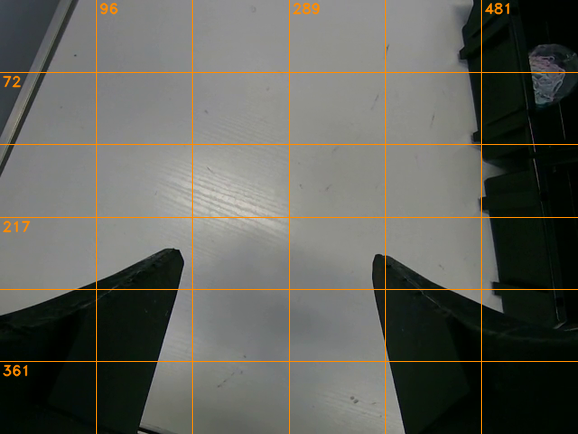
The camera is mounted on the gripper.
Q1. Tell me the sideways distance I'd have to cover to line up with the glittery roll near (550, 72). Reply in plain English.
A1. It comes to 0.255 metres to the right.

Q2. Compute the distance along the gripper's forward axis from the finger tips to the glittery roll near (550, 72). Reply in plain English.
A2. The glittery roll near (550, 72) is 0.242 metres ahead.

